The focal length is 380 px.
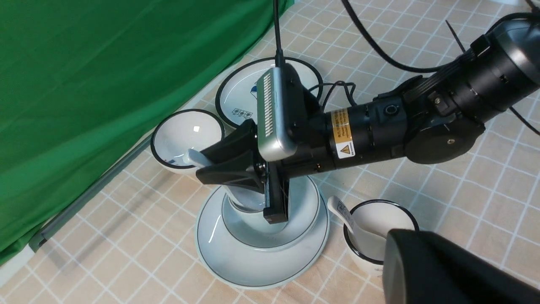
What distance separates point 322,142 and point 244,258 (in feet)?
0.709

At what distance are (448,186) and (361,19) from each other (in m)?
0.428

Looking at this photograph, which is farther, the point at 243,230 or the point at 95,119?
the point at 95,119

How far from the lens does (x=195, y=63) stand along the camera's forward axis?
709 millimetres

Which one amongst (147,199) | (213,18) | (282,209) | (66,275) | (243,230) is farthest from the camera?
(213,18)

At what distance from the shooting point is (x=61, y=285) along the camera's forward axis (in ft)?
1.689

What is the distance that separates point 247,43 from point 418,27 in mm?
336

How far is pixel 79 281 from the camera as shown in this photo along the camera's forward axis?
51.4 centimetres

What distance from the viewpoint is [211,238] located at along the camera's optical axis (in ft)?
1.665

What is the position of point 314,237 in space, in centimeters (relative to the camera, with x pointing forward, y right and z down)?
(48.2, 5.5, 10.3)

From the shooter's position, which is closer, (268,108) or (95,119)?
(268,108)

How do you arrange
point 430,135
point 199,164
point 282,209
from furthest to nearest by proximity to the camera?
point 199,164, point 282,209, point 430,135

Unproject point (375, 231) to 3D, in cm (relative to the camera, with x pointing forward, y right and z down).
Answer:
(46.4, 12.6, 9.1)

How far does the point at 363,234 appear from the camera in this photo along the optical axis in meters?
0.449

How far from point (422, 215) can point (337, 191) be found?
11.4 centimetres

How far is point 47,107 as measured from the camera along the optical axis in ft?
1.745

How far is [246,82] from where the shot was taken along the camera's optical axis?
708mm

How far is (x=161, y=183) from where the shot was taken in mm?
597

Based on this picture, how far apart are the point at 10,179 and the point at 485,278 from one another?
23.62 inches

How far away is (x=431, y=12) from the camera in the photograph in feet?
2.506

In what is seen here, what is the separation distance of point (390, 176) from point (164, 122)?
349 mm

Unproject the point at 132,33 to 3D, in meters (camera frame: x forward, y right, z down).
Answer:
(0.590, -0.214, -0.189)

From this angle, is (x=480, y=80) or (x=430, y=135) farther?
(x=430, y=135)
